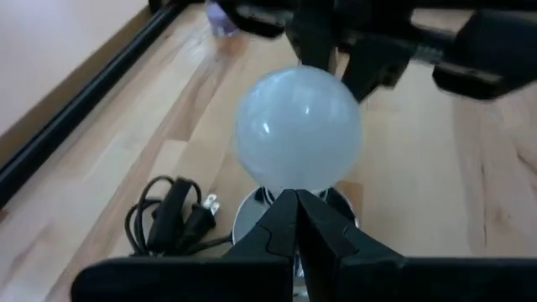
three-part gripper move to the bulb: 0.1 inches to the right, 0.8 inches up, 0.7 inches forward
